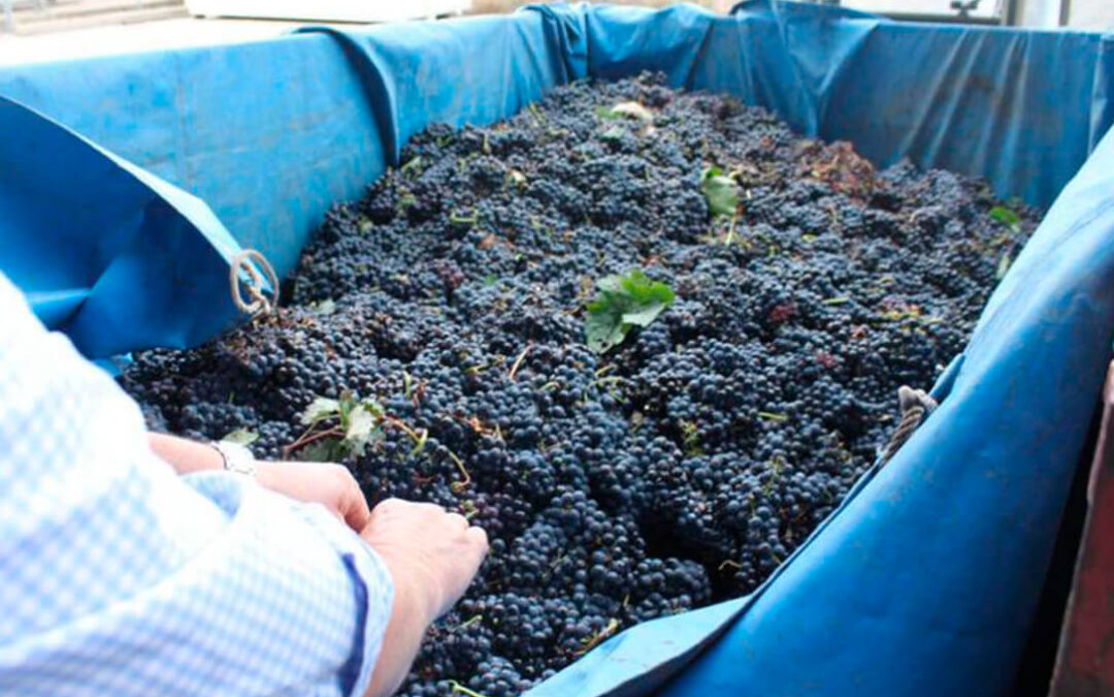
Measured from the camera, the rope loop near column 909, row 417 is 5.9 feet away.
